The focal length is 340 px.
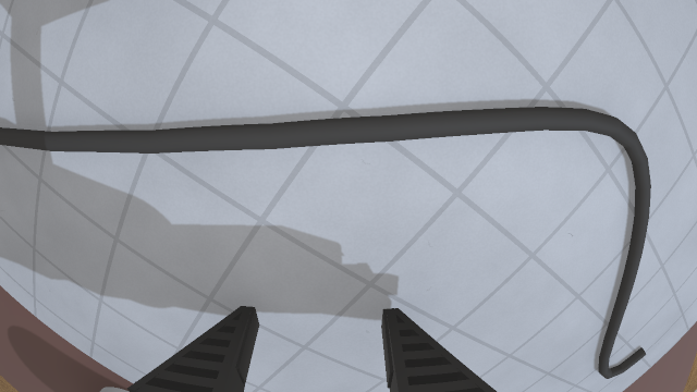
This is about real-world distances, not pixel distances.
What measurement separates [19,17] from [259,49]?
0.10 meters

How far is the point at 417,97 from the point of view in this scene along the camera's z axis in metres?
0.09

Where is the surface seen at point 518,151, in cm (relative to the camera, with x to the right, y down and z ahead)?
(5.1, -1.3, 9.2)

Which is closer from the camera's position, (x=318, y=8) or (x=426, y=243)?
(x=318, y=8)

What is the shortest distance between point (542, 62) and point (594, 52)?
0.81 inches

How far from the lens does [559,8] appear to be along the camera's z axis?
73 millimetres

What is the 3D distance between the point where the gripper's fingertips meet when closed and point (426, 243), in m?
0.05

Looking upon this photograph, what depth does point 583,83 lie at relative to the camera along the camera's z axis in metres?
0.08

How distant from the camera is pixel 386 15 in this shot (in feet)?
0.25

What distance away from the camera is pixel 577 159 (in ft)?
0.30

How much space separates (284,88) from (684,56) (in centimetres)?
14.6

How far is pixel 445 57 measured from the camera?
8.1cm

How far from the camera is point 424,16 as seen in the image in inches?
3.00

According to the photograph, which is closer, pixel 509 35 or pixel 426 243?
pixel 509 35

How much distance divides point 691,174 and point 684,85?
43 millimetres

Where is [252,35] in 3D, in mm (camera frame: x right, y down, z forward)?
(-25, -41, 77)

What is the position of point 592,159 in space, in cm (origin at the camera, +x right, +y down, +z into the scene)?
(8.2, -1.2, 9.3)

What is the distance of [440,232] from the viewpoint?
0.10 meters

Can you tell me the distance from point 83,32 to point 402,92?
0.10 meters

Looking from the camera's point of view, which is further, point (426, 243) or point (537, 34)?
point (426, 243)

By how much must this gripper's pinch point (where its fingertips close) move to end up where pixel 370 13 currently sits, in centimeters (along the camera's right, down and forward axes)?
(1.6, -8.9, -3.9)

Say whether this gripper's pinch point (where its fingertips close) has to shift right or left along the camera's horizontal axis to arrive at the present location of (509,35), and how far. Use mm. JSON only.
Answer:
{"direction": "right", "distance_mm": 54}

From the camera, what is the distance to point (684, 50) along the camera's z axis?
7.3 centimetres

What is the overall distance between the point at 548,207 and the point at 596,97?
0.04 m
